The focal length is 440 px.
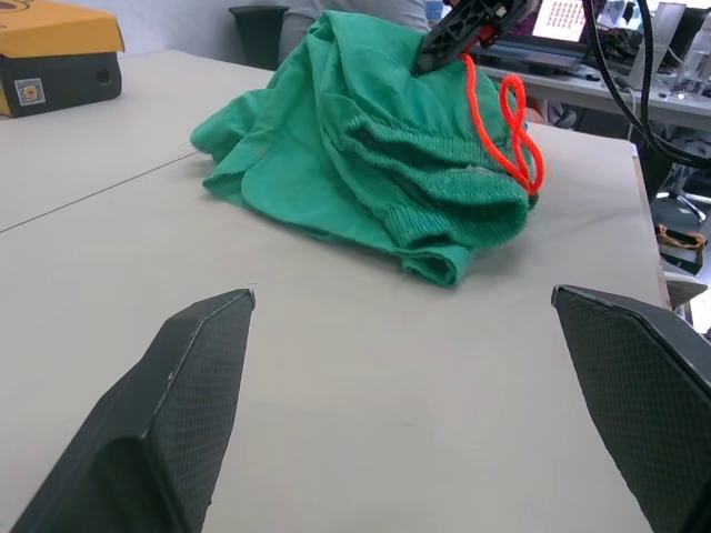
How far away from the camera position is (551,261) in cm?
30.1

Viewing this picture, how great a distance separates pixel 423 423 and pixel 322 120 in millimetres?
226

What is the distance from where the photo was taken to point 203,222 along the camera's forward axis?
12.01 inches

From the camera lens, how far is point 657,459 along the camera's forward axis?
6.6 cm

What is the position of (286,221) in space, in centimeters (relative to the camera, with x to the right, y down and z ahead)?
(-4.6, -3.1, 30.1)

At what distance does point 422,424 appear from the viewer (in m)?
0.18

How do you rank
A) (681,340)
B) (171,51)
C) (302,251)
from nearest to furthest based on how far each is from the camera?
1. (681,340)
2. (302,251)
3. (171,51)

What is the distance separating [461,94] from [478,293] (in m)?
0.17

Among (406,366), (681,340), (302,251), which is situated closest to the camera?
(681,340)

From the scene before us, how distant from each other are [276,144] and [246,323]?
27.7 centimetres

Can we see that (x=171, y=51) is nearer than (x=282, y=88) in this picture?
No

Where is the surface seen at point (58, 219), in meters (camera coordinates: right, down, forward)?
(-0.199, -0.032, 0.294)

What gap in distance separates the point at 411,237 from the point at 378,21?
0.642 feet

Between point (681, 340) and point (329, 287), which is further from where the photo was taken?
point (329, 287)

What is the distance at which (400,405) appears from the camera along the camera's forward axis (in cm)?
18.5

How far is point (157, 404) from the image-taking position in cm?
5.7

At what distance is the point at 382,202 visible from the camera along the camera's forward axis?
0.29 meters

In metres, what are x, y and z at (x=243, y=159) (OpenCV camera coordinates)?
(-0.084, -0.082, 0.338)

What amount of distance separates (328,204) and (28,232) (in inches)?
7.66

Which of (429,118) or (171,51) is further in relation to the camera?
(171,51)

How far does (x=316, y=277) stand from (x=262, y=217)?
3.24 inches

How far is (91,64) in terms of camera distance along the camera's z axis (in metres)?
0.48

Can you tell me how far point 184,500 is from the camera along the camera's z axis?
0.201 ft
